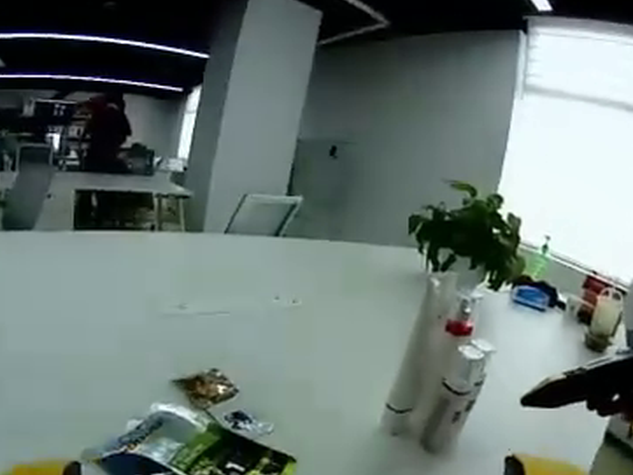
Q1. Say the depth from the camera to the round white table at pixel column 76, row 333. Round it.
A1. Approximately 42 cm.

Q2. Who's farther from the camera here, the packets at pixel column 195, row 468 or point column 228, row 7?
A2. It would be point column 228, row 7.

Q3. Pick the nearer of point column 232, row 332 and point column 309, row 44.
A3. Point column 232, row 332, it seems.

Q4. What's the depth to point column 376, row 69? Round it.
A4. Roughly 346 cm from the viewpoint.

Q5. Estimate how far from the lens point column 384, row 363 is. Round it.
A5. Roughly 54 cm.

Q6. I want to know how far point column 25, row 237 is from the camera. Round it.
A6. It's roughly 80 cm from the lens.

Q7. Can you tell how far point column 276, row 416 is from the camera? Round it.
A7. Approximately 37 cm.

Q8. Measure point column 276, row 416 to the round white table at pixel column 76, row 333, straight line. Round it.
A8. Somewhere around 30 cm.

